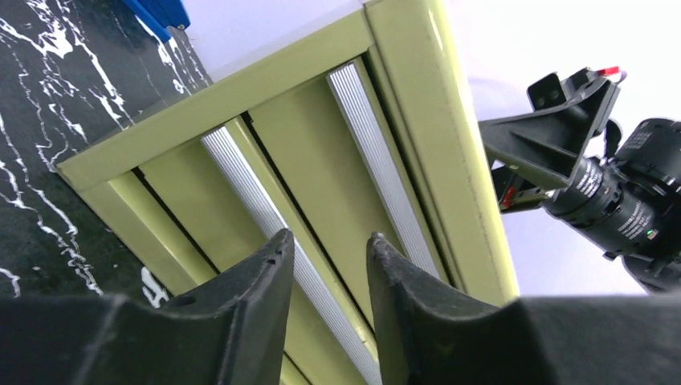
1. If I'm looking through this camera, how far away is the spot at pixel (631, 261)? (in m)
Approximately 0.336 m.
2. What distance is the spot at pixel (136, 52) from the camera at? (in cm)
The camera is 27.0 cm from the spot at pixel (136, 52).
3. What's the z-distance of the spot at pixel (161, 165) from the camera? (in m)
0.157 m or so.
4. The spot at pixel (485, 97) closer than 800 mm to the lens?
Yes.
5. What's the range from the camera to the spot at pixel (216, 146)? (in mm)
About 155 mm from the camera.
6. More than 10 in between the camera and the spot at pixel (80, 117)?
No.
